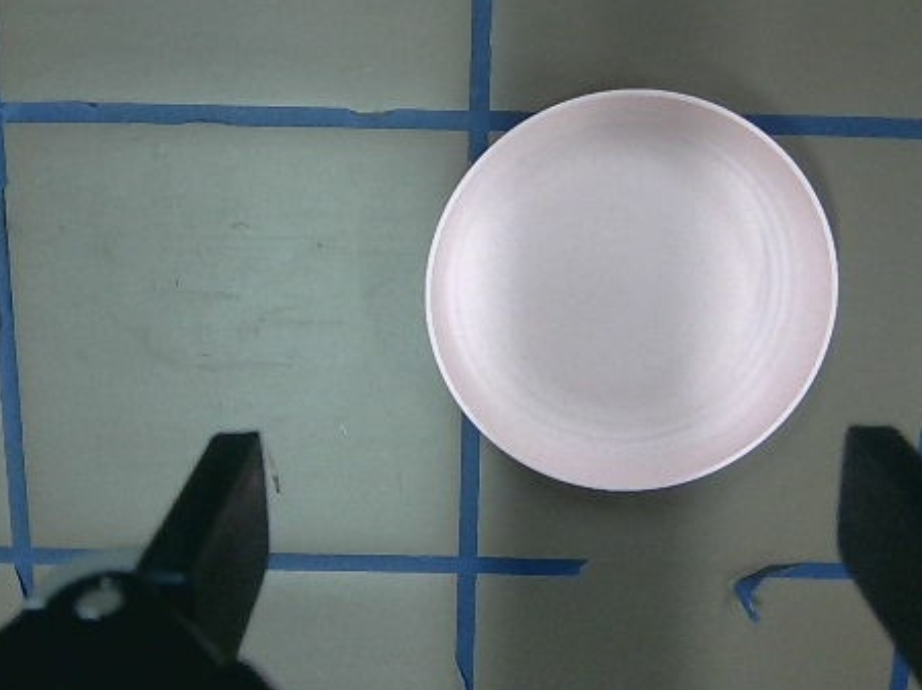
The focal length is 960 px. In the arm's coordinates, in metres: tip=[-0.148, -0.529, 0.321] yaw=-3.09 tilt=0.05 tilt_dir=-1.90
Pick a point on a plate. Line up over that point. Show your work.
Plate: at (632, 287)
Spot straight below the gripper: (508, 198)
Error right in the picture ≈ 0.062 m
Error up in the picture ≈ -0.047 m
Picture right, in the arm's axes = (cos(yaw), sin(yaw)) = (cos(-3.09), sin(-3.09)) = (-0.999, -0.052)
Picture up, in the arm's axes = (-sin(yaw), cos(yaw)) = (0.052, -0.999)
Move = error right × picture right + error up × picture up = 0.062 × (-0.999, -0.052) + (-0.047) × (0.052, -0.999) = (-0.064, 0.044) m
New position = tip + move = (-0.148, -0.529) + (-0.064, 0.044) = (-0.212, -0.485) m
Distance to move = √((-0.064)² + 0.044²) = 0.078 m
Lined up already (within 0.02 m)? 0.078 ≥ 0.02, so no
